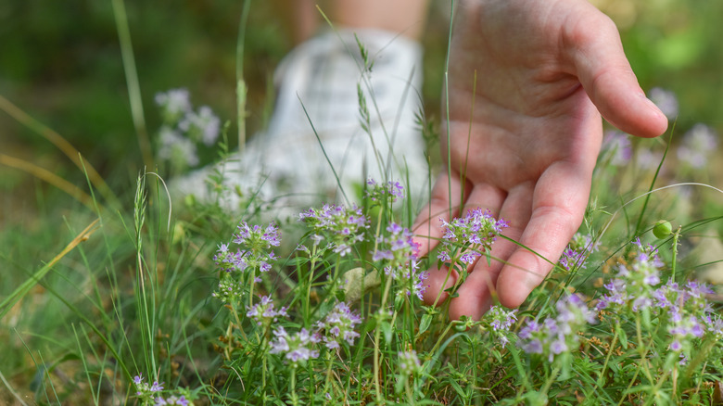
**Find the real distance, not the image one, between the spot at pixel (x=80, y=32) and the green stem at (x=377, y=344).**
roughly 28.3 in

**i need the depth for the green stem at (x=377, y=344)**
roughly 12.0 in

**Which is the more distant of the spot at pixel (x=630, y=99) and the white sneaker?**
the white sneaker

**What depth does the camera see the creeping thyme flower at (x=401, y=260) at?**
roughly 11.6 in

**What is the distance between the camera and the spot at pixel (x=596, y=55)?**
roughly 14.3 in

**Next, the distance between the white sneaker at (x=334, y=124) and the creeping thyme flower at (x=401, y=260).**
roughly 16.4 in

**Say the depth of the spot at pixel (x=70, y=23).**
roughly 35.4 in

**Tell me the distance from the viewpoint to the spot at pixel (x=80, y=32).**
roughly 36.1 in

